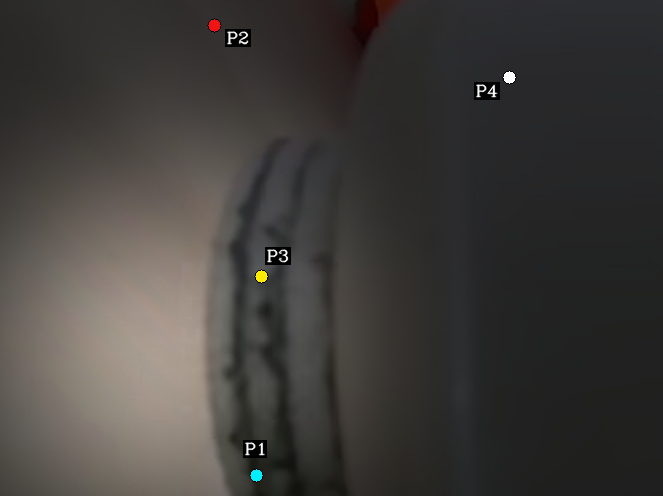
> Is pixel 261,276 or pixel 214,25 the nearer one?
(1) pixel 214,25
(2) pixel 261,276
2
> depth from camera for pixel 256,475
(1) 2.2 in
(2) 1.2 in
1
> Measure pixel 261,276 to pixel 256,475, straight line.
0.5 in.
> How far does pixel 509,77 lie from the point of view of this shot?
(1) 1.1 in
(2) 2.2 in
2
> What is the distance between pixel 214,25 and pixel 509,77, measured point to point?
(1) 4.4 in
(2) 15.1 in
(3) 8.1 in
3
